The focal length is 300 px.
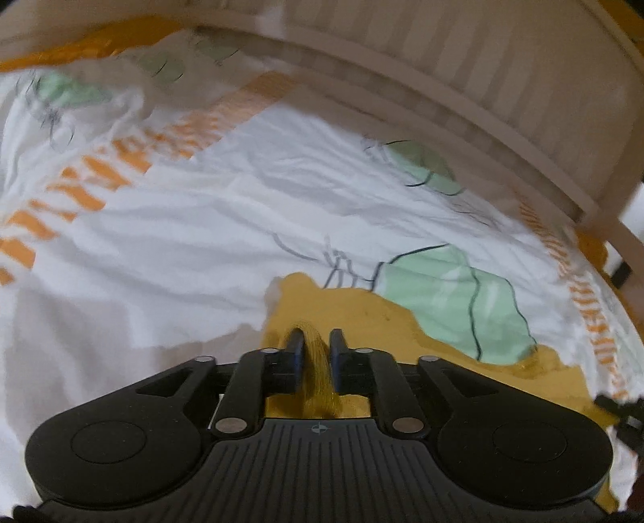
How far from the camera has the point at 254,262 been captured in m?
0.242

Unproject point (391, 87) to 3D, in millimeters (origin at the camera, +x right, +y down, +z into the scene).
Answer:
(237, -587, 822)

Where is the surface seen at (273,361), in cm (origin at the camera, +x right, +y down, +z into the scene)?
(-1.6, 3.3, 10.1)

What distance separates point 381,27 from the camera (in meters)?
0.702

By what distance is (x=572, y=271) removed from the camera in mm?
547

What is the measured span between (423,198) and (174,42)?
2.405 ft

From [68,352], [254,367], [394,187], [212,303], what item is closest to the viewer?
[254,367]

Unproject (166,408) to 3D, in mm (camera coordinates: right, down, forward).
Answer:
(-38, 35, 62)

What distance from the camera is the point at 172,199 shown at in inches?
10.06

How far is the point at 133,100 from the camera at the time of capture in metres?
0.352

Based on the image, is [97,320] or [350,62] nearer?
[97,320]

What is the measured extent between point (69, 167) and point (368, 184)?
0.417 metres

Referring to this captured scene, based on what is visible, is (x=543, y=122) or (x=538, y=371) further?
(x=543, y=122)

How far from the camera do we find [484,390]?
7.1cm

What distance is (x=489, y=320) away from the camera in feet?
1.020

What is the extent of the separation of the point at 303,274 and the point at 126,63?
1.785 ft

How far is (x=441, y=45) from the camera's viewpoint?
0.703 m

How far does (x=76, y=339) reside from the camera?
13.1 centimetres

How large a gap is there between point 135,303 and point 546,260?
725mm

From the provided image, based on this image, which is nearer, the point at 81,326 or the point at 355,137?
the point at 81,326

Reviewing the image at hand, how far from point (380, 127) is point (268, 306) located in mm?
689

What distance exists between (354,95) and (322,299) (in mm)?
826

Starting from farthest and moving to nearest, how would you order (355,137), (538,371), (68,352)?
(355,137) → (538,371) → (68,352)
